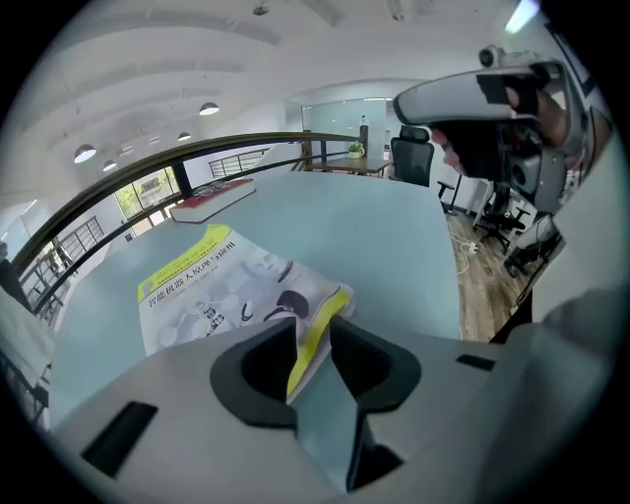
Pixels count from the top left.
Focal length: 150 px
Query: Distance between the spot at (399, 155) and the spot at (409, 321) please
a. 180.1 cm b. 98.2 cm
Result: a. 180.1 cm
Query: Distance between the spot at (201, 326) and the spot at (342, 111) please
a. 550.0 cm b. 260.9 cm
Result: a. 550.0 cm
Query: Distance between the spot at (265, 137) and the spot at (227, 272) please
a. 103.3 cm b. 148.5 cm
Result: a. 103.3 cm
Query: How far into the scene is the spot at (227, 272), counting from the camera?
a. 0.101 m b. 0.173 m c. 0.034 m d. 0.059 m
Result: b. 0.173 m
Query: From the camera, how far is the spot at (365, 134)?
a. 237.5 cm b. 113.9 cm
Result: a. 237.5 cm
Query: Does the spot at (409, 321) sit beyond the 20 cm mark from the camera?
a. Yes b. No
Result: b. No
